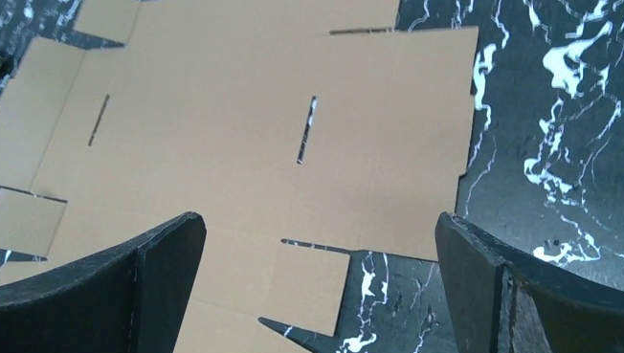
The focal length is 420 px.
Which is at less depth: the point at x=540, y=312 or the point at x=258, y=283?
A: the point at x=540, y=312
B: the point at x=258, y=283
A
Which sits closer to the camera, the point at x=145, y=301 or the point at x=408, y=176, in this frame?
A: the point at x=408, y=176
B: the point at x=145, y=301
B
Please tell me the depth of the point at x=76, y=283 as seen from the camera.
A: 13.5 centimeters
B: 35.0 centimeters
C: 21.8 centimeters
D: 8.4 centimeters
D
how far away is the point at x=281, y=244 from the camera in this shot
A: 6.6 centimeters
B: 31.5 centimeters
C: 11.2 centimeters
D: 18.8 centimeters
B
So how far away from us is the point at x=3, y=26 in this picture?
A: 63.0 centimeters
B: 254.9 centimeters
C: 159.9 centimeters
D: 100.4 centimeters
A
